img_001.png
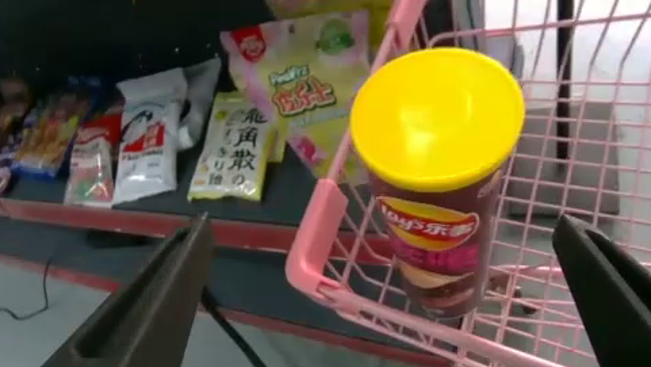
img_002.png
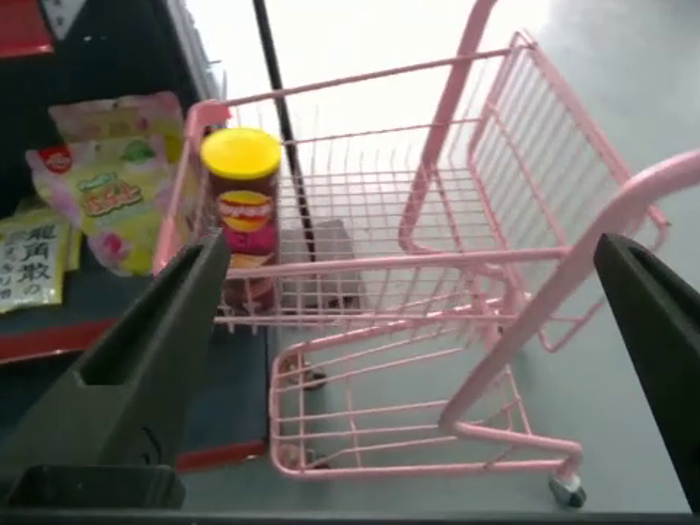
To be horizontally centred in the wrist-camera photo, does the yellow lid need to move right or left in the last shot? right
